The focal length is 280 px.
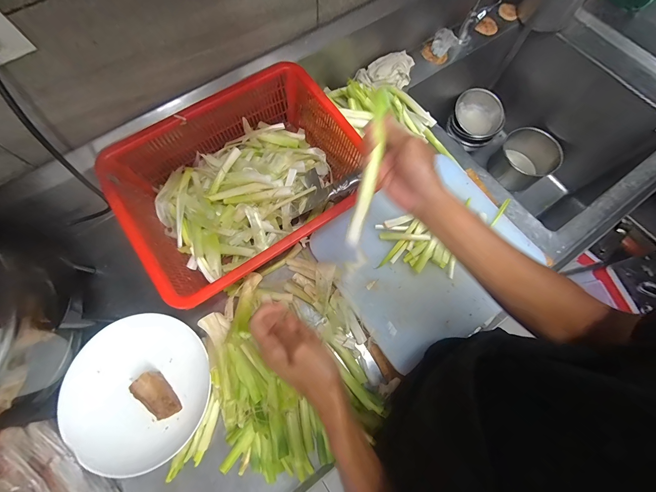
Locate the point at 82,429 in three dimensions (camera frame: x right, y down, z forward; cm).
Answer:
(-40.8, 30.5, 47.1)

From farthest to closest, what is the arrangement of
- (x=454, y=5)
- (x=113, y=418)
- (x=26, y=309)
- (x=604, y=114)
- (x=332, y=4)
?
(x=604, y=114)
(x=454, y=5)
(x=332, y=4)
(x=113, y=418)
(x=26, y=309)

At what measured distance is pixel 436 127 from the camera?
70.0 centimetres

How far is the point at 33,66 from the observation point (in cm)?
39.4

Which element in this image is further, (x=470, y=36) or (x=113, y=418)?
(x=470, y=36)

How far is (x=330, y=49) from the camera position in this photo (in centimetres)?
67.3

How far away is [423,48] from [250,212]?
0.704 metres

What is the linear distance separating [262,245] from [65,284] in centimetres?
35.8

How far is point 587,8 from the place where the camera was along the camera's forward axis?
83.3 centimetres

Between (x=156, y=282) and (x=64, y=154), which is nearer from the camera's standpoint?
(x=156, y=282)

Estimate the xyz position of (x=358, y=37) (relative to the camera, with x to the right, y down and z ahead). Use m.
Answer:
(0.074, -0.511, 0.699)

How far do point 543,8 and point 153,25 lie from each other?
104.5 cm

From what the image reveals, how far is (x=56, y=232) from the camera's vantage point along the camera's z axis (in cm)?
57.7

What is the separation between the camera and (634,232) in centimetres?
116.8

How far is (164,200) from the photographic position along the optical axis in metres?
0.572

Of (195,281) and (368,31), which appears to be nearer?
(195,281)

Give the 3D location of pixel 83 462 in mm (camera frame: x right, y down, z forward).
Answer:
(-391, 347, 454)

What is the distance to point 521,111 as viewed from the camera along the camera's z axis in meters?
1.040

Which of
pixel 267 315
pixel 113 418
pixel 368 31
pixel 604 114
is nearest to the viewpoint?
pixel 267 315

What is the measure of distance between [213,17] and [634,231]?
163.6 cm

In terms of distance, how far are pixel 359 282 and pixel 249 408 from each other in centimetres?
28.9

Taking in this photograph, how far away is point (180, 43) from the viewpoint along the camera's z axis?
0.477 metres

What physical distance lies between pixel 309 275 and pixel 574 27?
41.77 inches
